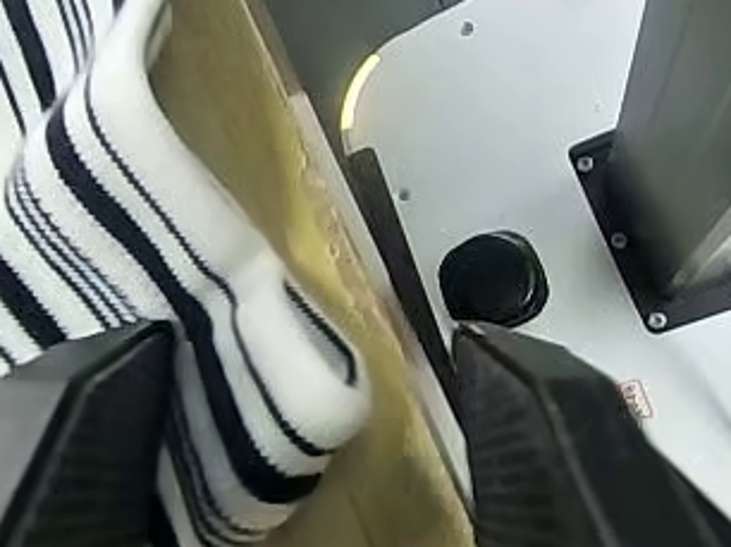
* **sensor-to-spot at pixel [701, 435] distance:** 573 mm
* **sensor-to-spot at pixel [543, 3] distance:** 709 mm
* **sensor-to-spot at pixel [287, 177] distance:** 125 mm
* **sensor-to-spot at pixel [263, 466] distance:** 94 mm
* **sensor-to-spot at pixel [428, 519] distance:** 111 mm
